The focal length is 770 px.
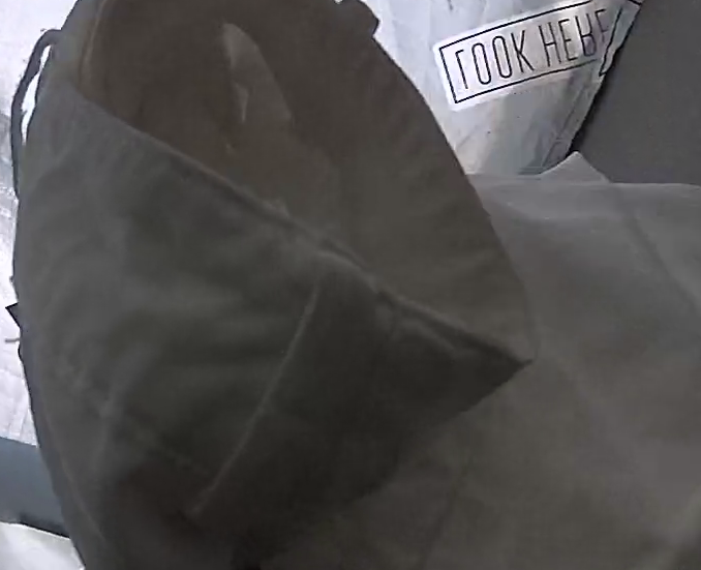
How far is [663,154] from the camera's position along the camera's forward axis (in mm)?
363

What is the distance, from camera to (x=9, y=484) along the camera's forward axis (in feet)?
1.737

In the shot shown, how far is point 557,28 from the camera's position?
1.419 feet

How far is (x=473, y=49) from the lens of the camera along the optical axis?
45.1 cm
